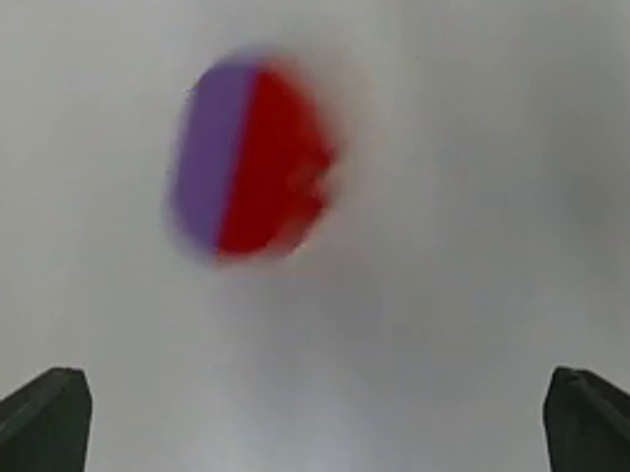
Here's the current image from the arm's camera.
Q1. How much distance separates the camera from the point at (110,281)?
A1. 33.2 centimeters

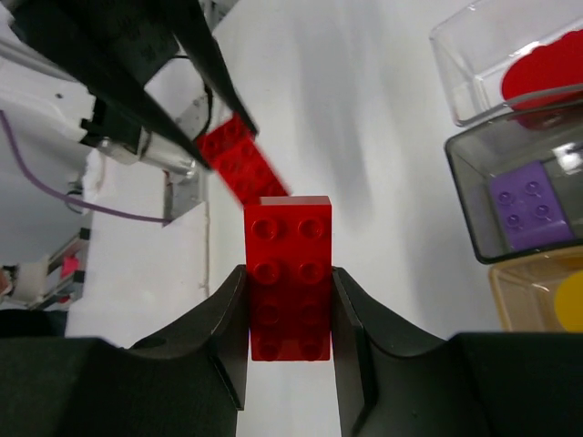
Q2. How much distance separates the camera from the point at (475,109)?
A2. 25.7 centimeters

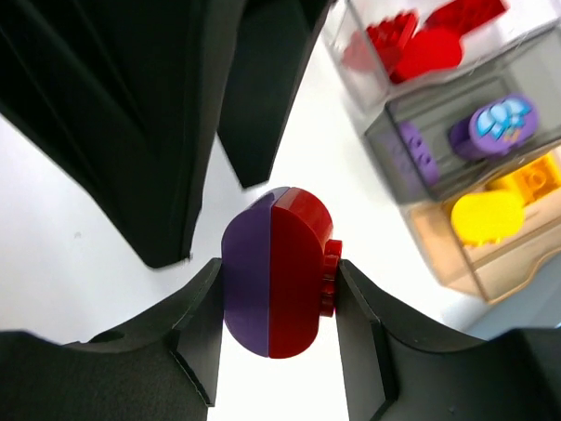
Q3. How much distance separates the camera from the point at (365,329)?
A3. 8.8 centimeters

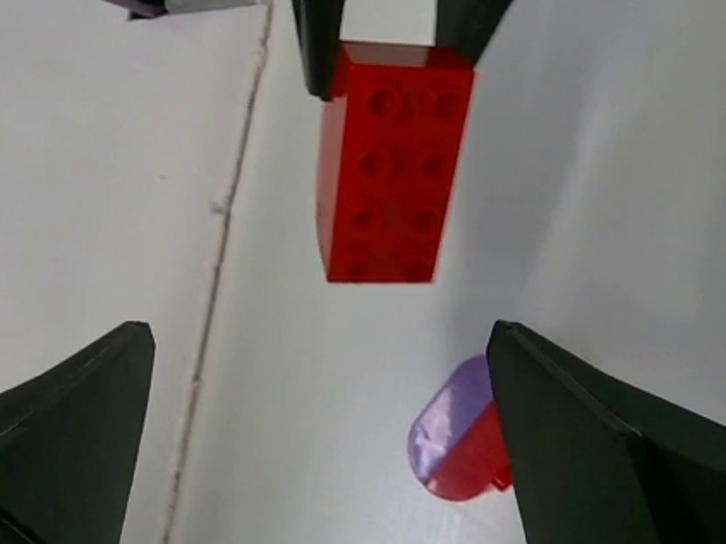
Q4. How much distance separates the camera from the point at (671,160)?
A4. 27.3 centimeters

